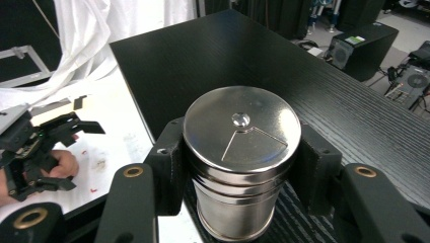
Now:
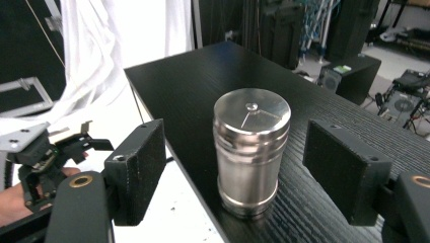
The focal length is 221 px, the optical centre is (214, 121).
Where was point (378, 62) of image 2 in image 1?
[395, 32]
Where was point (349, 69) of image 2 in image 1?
[362, 40]
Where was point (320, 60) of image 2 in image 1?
[332, 29]
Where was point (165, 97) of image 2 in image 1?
[154, 79]
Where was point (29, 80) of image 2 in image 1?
[23, 49]
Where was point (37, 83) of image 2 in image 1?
[31, 52]
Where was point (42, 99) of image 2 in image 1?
[38, 69]
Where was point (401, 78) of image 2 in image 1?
[418, 51]
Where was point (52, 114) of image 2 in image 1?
[50, 85]
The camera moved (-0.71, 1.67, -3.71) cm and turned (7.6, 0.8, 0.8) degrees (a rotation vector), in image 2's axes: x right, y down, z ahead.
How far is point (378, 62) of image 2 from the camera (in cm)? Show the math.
Match in image 1: (395, 32)
Lens distortion: small
Corrected for the turn = (395, 32) rotated by (-7.6, -0.8, -0.8) degrees = (381, 63)
Disparity in x = 381 - 378 = 3 px, too small to triangulate
Estimated depth ≈ 149.6 cm
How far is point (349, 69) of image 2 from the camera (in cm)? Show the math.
Match in image 1: (362, 40)
Lens distortion: small
Corrected for the turn = (362, 40) rotated by (-7.6, -0.8, -0.8) degrees = (351, 71)
Disparity in x = 351 - 349 = 2 px, too small to triangulate
Estimated depth ≈ 143.3 cm
